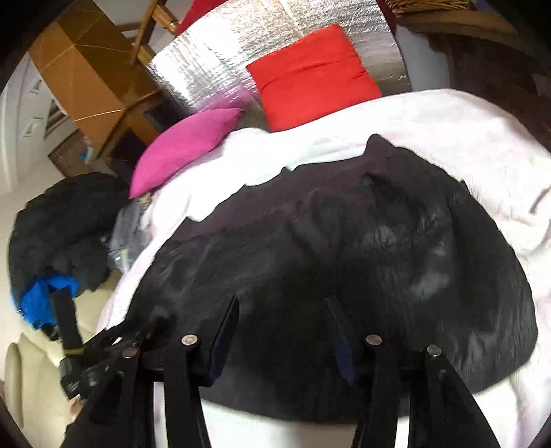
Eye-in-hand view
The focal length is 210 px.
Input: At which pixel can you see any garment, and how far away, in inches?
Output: <344, 248>, 6.3 inches
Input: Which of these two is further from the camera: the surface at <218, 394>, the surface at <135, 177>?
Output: The farther one is the surface at <135, 177>.
